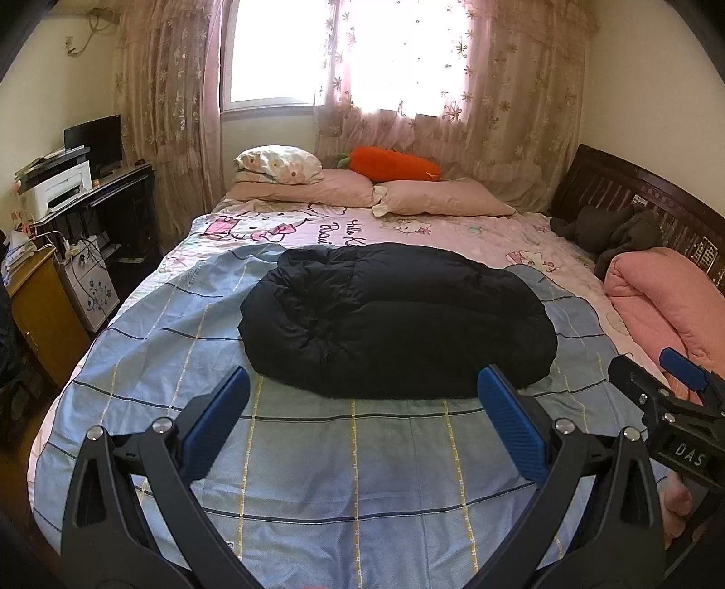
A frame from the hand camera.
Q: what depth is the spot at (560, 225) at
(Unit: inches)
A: About 45.7 inches
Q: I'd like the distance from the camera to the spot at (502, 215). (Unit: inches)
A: About 48.4 inches
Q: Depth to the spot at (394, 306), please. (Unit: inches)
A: About 17.4 inches
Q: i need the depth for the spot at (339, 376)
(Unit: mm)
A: About 401 millimetres
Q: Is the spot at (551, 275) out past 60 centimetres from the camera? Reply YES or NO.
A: YES
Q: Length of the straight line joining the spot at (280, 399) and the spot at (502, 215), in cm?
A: About 128.4 centimetres
